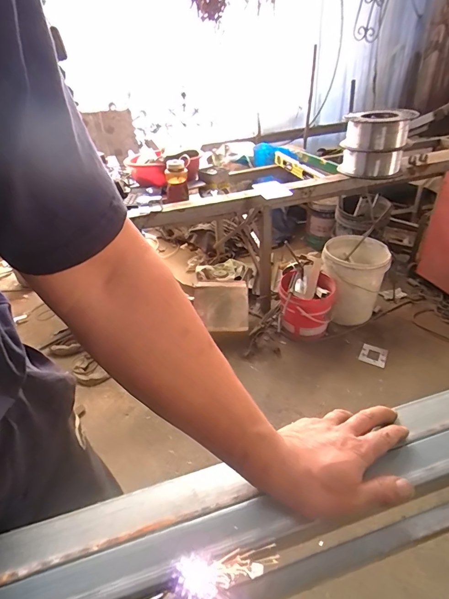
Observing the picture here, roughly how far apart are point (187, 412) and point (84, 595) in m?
0.181

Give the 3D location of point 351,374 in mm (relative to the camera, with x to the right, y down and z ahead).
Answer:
(550, 324, 1535)

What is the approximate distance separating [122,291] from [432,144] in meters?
2.409

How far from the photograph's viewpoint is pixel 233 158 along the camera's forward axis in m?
2.252

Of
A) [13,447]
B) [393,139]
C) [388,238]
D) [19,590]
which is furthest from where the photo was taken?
[388,238]

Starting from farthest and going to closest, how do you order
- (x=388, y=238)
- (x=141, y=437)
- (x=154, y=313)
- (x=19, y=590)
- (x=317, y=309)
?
1. (x=388, y=238)
2. (x=317, y=309)
3. (x=141, y=437)
4. (x=19, y=590)
5. (x=154, y=313)

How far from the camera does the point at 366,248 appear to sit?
1.730 meters

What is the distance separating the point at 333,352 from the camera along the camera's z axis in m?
1.612

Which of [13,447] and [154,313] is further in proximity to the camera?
[13,447]

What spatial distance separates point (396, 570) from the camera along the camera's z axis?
916 mm

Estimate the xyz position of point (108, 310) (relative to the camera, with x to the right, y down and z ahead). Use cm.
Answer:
(-8.9, 0.9, 27.0)

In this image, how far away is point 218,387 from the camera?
304mm

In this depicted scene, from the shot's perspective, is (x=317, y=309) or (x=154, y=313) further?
(x=317, y=309)

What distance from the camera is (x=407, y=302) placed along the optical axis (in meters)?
1.790

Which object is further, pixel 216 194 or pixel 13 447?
pixel 216 194

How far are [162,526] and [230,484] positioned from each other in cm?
7.7

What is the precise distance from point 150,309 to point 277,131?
2746 millimetres

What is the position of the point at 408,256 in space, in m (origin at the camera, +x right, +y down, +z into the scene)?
(1.095, -0.254, 2.104)

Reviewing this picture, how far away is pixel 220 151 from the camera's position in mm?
2291

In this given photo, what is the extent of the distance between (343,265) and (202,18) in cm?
172.8

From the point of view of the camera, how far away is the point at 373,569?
2.980 ft

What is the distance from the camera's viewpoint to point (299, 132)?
8.684 ft

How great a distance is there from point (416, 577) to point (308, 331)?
933 millimetres
